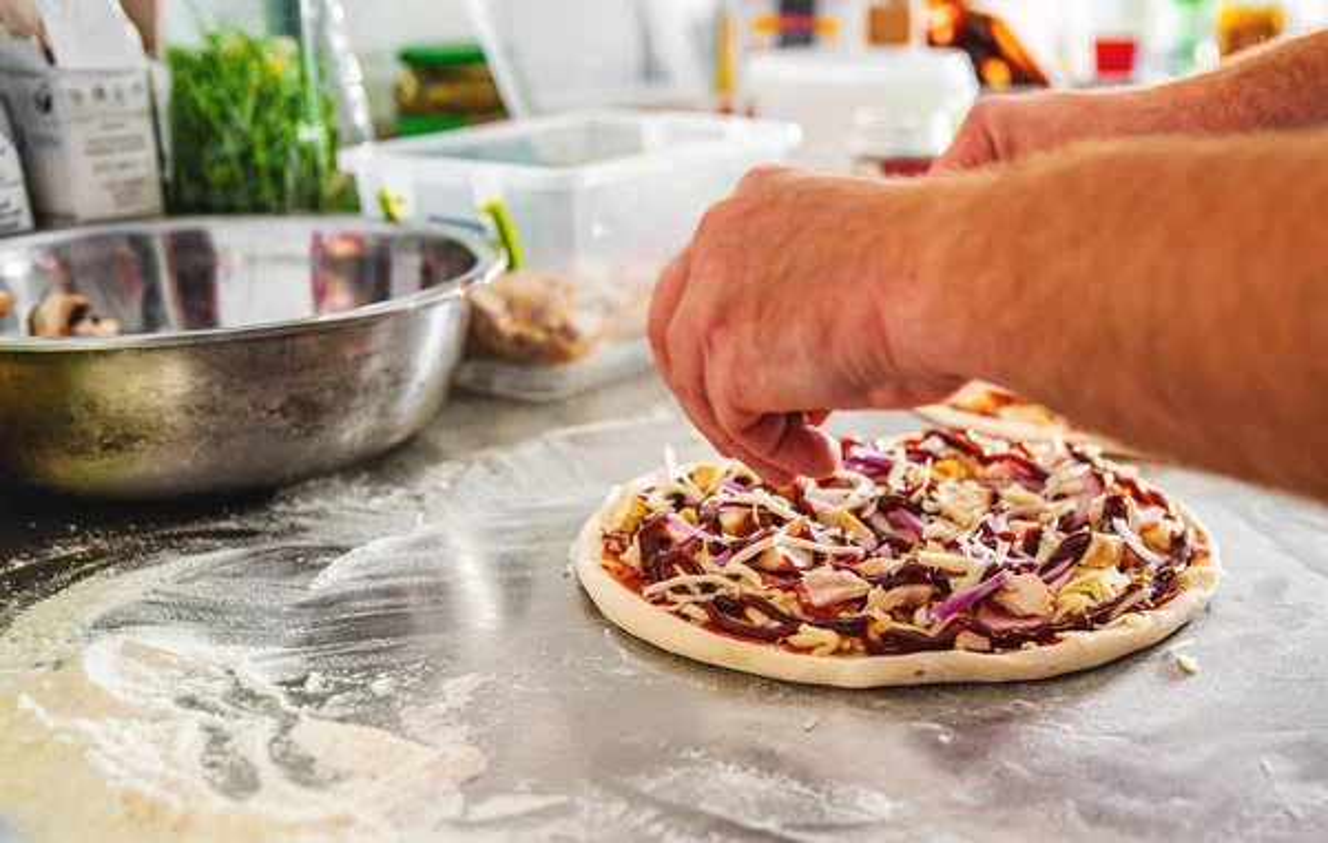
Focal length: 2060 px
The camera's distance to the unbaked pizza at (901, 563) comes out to 97.8 cm.
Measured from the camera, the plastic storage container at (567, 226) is 124.0 cm away.
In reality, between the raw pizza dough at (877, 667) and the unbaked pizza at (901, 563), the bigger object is the unbaked pizza.
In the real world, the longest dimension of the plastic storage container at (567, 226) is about 27.5 cm.
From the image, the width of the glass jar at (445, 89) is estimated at 7.4 cm.
